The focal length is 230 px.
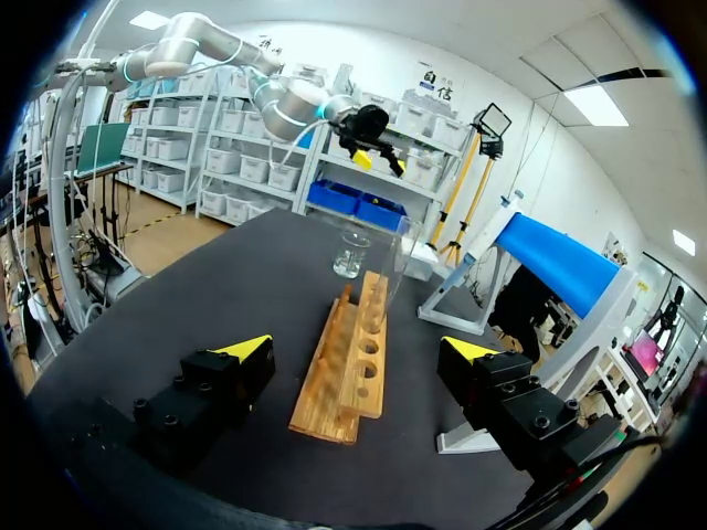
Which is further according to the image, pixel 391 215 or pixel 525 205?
pixel 525 205

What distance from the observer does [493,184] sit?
2.170 meters

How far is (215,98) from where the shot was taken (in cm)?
176.9

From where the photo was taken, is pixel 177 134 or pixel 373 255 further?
pixel 177 134

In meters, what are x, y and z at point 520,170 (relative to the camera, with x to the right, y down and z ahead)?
(1.868, -1.014, 2.060)

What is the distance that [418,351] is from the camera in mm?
355

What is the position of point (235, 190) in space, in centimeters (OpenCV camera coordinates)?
(-131.1, -73.3, 217.9)

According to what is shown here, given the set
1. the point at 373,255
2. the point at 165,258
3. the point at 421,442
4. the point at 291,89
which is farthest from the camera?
the point at 165,258

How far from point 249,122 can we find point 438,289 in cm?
217.1

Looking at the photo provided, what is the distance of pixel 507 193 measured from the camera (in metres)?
2.184

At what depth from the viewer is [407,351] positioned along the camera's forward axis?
1.144 feet

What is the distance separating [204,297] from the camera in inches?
11.82

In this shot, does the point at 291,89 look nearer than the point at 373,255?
Yes

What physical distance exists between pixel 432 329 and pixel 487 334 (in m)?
0.165

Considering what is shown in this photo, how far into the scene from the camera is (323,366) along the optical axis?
0.256m

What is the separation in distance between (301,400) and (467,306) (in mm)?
503

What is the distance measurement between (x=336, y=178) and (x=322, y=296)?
213.2cm

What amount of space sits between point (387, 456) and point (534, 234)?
339 mm

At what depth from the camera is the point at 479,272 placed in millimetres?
2546

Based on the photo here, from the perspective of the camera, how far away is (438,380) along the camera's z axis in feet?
0.992

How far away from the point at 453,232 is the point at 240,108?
2821 mm

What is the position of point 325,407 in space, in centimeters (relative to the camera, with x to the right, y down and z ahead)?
(-3.4, 15.6, 20.7)

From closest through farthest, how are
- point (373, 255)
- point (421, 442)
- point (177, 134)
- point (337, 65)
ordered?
point (421, 442), point (373, 255), point (337, 65), point (177, 134)
